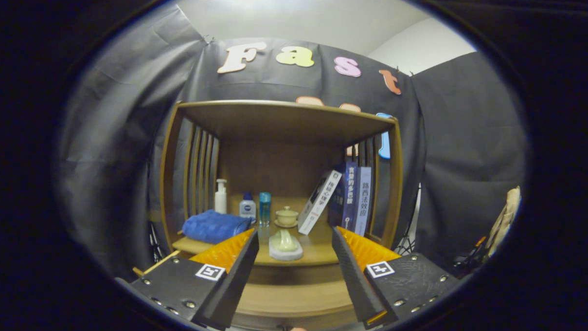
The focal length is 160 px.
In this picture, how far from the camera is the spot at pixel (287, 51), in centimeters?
78.6 cm
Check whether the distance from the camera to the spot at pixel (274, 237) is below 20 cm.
No
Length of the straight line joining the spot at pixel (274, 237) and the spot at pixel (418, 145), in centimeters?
110.4 cm
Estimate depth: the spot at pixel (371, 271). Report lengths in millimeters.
60 mm
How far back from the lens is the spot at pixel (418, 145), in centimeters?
84.9 cm
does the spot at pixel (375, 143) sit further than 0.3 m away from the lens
Yes
